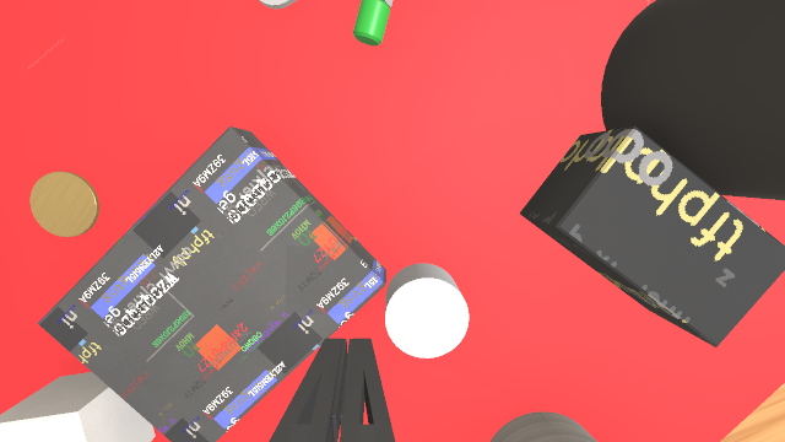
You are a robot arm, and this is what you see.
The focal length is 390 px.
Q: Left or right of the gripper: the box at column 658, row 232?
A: right
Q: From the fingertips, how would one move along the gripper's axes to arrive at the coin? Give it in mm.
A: left 116 mm, then up 13 mm, then forward 65 mm
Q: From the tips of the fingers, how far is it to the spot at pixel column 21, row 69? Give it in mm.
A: 164 mm
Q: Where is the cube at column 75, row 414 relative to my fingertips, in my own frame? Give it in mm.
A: left 96 mm, then down 43 mm, then forward 15 mm
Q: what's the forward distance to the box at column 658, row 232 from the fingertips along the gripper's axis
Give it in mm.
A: 31 mm
